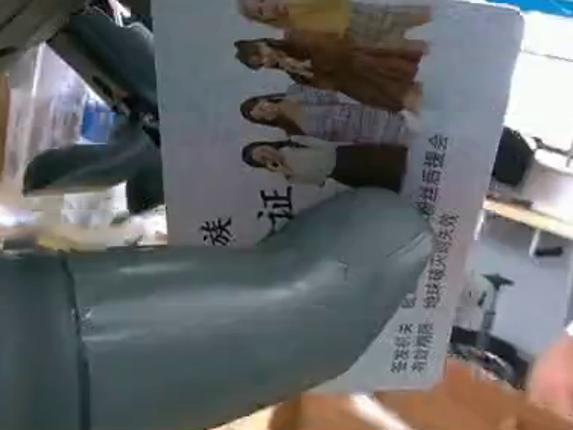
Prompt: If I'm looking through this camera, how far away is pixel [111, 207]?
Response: Around 92.0 centimetres.

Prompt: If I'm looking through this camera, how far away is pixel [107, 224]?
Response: Around 91.3 centimetres.

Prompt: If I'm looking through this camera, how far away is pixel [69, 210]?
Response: Around 92.1 centimetres.

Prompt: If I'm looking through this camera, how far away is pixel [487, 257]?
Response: Around 274.7 centimetres.

